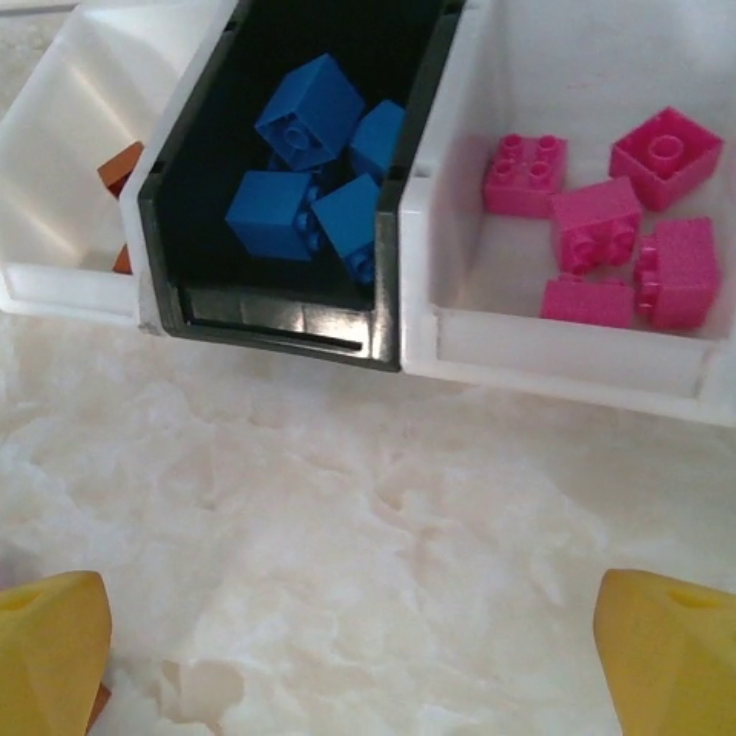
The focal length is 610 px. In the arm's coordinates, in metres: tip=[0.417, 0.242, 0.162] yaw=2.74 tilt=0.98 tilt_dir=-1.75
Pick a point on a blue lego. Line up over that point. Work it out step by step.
Blue lego: pixel (313, 111)
Going straight down, the gripper lands at: (481, 656)
Gap right in the picture ≈ -0.044 m
Gap up in the picture ≈ 0.229 m
Picture right, in the arm's axes = (cos(yaw), sin(yaw)) = (cos(2.74), sin(2.74)) = (-0.920, 0.391)
Picture up, in the arm's axes = (-sin(yaw), cos(yaw)) = (-0.391, -0.920)
Move = gap right * picture right + gap up * picture up = -0.044 * (-0.920, 0.391) + 0.229 * (-0.391, -0.920) = (-0.049, -0.228) m
New position = tip + move = (0.417, 0.242) + (-0.049, -0.228) = (0.368, 0.014) m
Length of the move = sqrt((-0.049)^2 + (-0.228)^2) = 0.233 m
Already lined up (within 0.02 m)? 0.233 >= 0.02, so no
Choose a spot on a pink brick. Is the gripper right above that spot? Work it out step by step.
Pink brick: pixel (667, 157)
Going straight down, the gripper lands at: (481, 656)
Gap right in the picture ≈ 0.101 m
Gap up in the picture ≈ 0.186 m
Picture right, in the arm's axes = (cos(yaw), sin(yaw)) = (cos(2.74), sin(2.74)) = (-0.920, 0.391)
Picture up, in the arm's axes = (-sin(yaw), cos(yaw)) = (-0.391, -0.920)
Move = gap right * picture right + gap up * picture up = 0.101 * (-0.920, 0.391) + 0.186 * (-0.391, -0.920) = (-0.166, -0.132) m
New position = tip + move = (0.417, 0.242) + (-0.166, -0.132) = (0.251, 0.110) m
Length of the move = sqrt((-0.166)^2 + (-0.132)^2) = 0.212 m
Lined up (within 0.02 m)? 0.212 >= 0.02, so no
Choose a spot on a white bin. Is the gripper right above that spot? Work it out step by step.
White bin: pixel (572, 69)
Going straight down, the gripper lands at: (481, 656)
Gap right in the picture ≈ 0.075 m
Gap up in the picture ≈ 0.250 m
Picture right, in the arm's axes = (cos(yaw), sin(yaw)) = (cos(2.74), sin(2.74)) = (-0.920, 0.391)
Picture up, in the arm's axes = (-sin(yaw), cos(yaw)) = (-0.391, -0.920)
Move = gap right * picture right + gap up * picture up = 0.075 * (-0.920, 0.391) + 0.250 * (-0.391, -0.920) = (-0.167, -0.201) m
New position = tip + move = (0.417, 0.242) + (-0.167, -0.201) = (0.250, 0.041) m
Length of the move = sqrt((-0.167)^2 + (-0.201)^2) = 0.261 m
Lined up (within 0.02 m)? 0.261 >= 0.02, so no
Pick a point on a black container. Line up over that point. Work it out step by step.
Black container: pixel (218, 295)
Going straight down, the gripper lands at: (481, 656)
Gap right in the picture ≈ -0.095 m
Gap up in the picture ≈ 0.147 m
Picture right, in the arm's axes = (cos(yaw), sin(yaw)) = (cos(2.74), sin(2.74)) = (-0.920, 0.391)
Picture up, in the arm's axes = (-sin(yaw), cos(yaw)) = (-0.391, -0.920)
Move = gap right * picture right + gap up * picture up = -0.095 * (-0.920, 0.391) + 0.147 * (-0.391, -0.920) = (0.030, -0.172) m
New position = tip + move = (0.417, 0.242) + (0.030, -0.172) = (0.447, 0.070) m
Length of the move = sqrt(0.030^2 + (-0.172)^2) = 0.175 m
Already lined up (within 0.02 m)? 0.175 >= 0.02, so no
